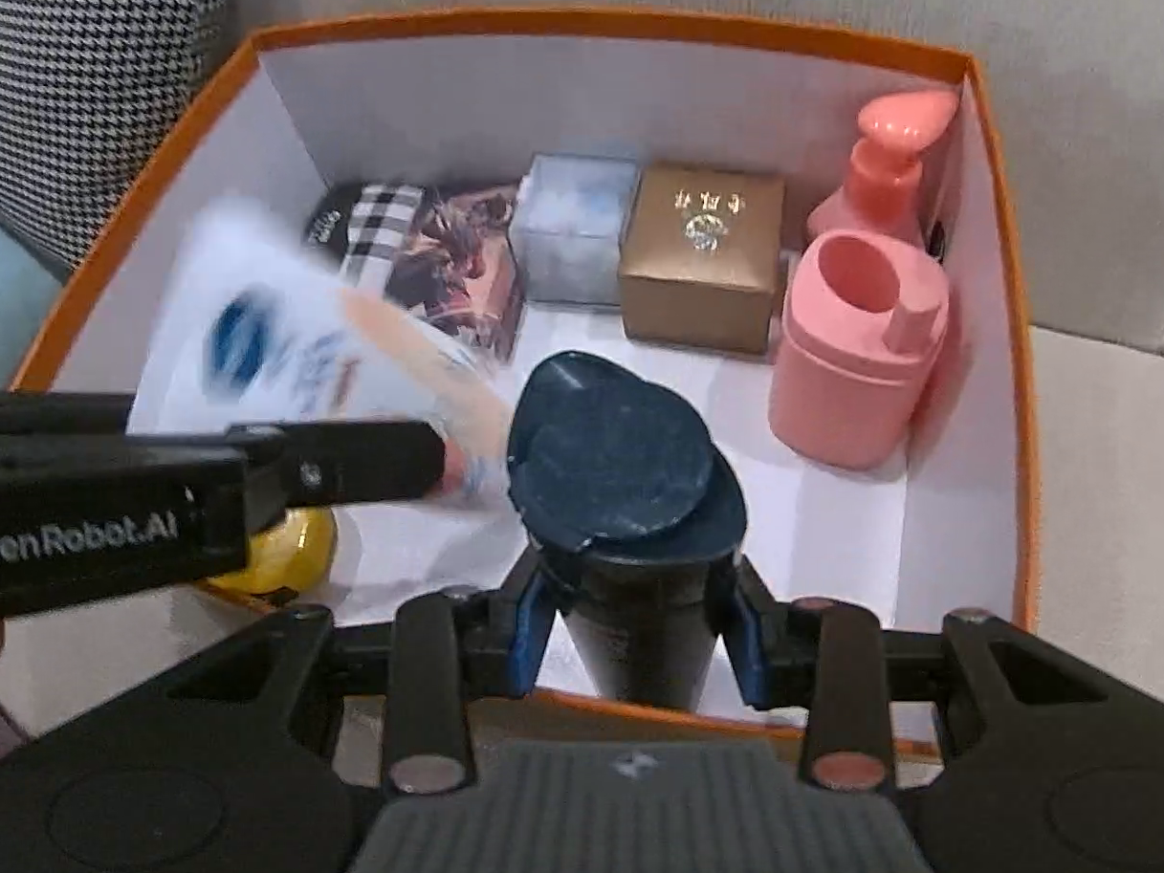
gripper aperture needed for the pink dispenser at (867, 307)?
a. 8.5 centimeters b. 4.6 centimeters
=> b
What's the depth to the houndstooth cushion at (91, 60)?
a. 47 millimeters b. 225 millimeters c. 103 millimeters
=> b
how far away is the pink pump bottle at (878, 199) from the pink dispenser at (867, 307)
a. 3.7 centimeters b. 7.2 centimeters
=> a
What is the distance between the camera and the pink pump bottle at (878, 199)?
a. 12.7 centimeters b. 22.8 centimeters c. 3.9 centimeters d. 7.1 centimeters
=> b
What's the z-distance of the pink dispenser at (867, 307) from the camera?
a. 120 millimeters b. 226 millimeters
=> b
